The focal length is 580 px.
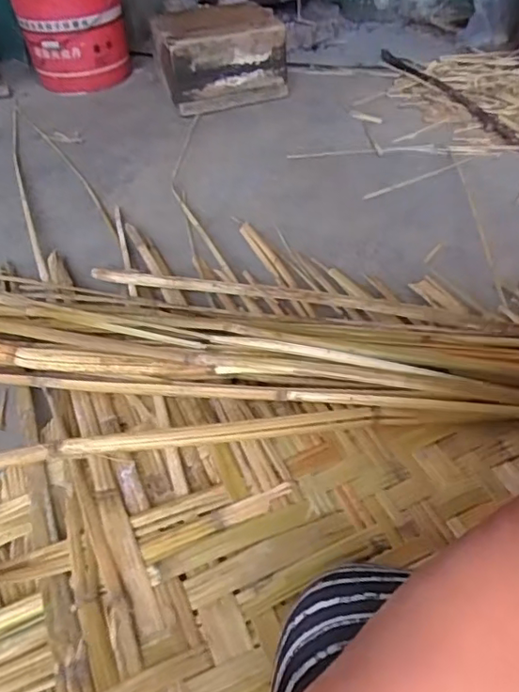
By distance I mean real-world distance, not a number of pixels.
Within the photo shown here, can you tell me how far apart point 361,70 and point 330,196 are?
0.643m

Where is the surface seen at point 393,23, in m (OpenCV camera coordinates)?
(0.412, -0.991, 1.720)

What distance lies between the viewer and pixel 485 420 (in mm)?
555

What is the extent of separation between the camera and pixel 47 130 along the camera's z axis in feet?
4.120

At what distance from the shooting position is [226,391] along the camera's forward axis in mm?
575

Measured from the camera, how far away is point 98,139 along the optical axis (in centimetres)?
120.3

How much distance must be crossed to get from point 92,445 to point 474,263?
1.859 feet

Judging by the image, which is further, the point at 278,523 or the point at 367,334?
the point at 367,334

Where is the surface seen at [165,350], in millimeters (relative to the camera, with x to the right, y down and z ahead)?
(-101, 4, 624)

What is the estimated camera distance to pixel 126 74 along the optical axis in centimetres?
152.3

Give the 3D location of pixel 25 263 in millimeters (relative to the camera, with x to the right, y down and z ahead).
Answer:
(-362, -128, 896)

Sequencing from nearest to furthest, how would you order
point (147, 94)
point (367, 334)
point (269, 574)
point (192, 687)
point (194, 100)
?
point (192, 687), point (269, 574), point (367, 334), point (194, 100), point (147, 94)

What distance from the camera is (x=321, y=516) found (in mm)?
507

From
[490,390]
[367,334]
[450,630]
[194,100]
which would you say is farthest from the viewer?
[194,100]

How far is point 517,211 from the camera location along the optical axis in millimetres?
899

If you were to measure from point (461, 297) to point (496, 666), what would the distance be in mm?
538

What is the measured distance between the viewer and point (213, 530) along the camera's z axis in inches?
19.73

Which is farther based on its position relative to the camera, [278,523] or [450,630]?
[278,523]

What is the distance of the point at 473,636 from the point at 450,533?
244 millimetres

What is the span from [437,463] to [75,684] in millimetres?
341

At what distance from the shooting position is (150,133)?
3.975ft

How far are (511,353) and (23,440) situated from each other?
50.6 centimetres

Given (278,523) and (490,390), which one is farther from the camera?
(490,390)
